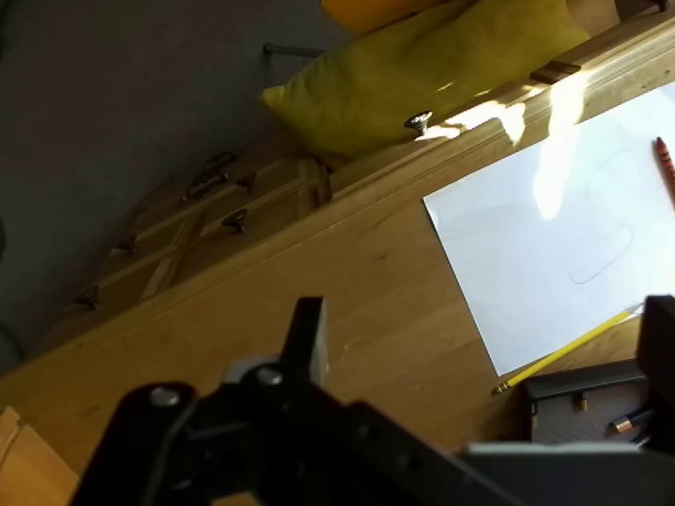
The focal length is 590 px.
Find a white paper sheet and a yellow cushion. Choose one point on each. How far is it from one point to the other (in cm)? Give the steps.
White paper sheet: pixel (568, 239), depth ≈ 56.3 cm
Yellow cushion: pixel (476, 42), depth ≈ 72.0 cm
Offset across the image ≈ 25.2 cm
Depth offset = 72.0 - 56.3 = 15.7 cm
Total distance = √(offset across the image² + depth offset²) = √(25.2² + 15.7²) = 29.7 cm
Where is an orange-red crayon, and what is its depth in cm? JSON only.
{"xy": [661, 146], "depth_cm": 53.8}
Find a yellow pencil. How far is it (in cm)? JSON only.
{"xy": [618, 318], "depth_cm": 60.3}
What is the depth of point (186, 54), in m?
1.182
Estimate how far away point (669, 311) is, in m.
0.145
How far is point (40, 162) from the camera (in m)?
1.213
